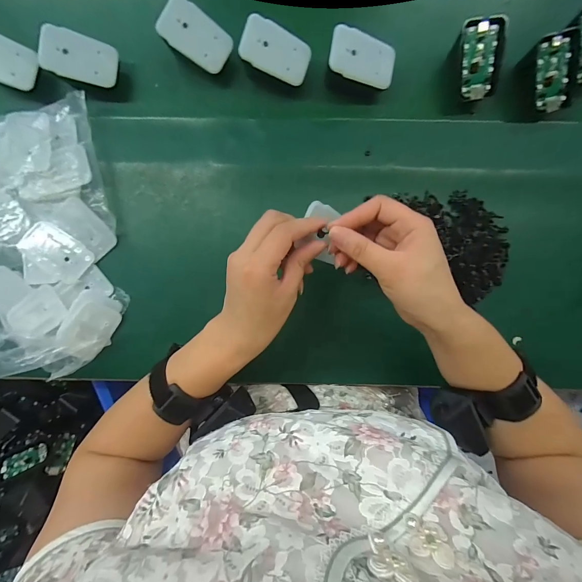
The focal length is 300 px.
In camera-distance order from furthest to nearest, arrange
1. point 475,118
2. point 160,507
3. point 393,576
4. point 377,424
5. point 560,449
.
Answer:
point 475,118 > point 560,449 > point 377,424 > point 160,507 > point 393,576

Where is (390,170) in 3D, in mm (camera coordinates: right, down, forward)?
(111, -134, 344)

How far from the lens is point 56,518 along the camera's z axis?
0.228 metres

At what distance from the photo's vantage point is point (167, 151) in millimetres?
341

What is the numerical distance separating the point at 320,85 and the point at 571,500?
0.445 meters

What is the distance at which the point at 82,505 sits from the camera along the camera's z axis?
23.8 cm

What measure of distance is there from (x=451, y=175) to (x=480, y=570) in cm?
33.8

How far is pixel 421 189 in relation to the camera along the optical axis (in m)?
0.341

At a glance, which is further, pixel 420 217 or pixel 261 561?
pixel 420 217

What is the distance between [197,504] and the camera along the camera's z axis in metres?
0.193

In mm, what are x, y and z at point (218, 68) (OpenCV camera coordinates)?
(-75, -231, 317)

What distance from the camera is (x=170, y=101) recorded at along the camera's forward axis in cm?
34.0

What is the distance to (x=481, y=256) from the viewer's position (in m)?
0.340

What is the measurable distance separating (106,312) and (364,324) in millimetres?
340

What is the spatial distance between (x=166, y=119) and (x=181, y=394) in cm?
29.7

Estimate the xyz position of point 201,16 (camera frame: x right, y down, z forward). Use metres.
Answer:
(-0.088, -0.271, 0.302)

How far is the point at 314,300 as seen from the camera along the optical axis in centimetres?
46.2

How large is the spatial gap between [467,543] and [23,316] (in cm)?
44.1

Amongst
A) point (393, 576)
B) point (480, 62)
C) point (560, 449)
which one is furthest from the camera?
point (480, 62)

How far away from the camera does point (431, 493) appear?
17.7 centimetres

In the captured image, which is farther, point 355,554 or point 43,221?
point 43,221

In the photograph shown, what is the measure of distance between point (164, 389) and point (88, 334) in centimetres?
13.0
